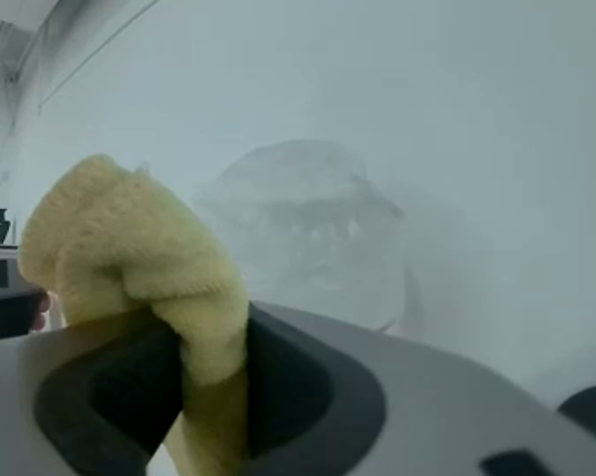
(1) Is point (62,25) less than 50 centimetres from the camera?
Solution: No
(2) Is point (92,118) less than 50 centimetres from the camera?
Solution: No
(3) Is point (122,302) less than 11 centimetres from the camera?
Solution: Yes
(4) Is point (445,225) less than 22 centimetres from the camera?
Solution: No
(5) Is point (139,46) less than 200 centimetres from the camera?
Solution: Yes
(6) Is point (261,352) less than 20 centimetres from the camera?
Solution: Yes
